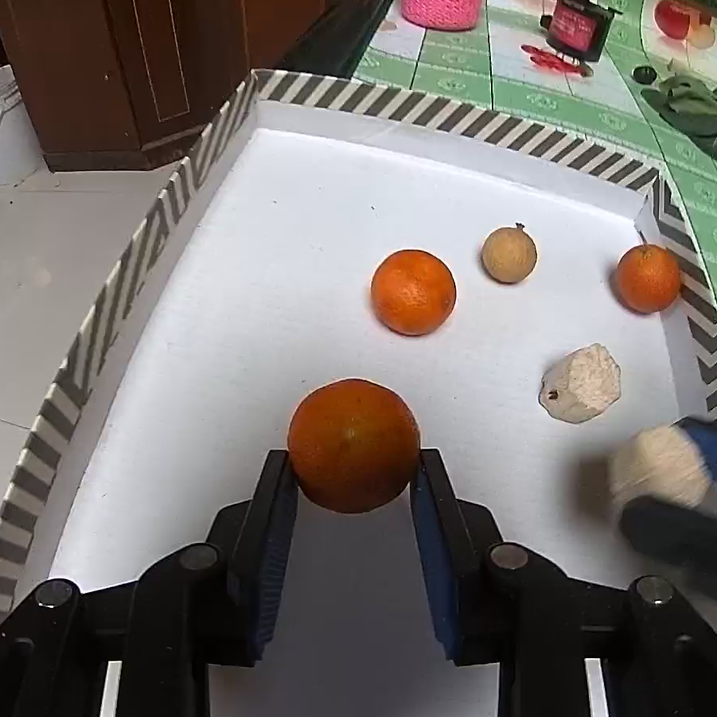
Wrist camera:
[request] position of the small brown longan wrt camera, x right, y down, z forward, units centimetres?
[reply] (6.4, -3.4, 19.1)
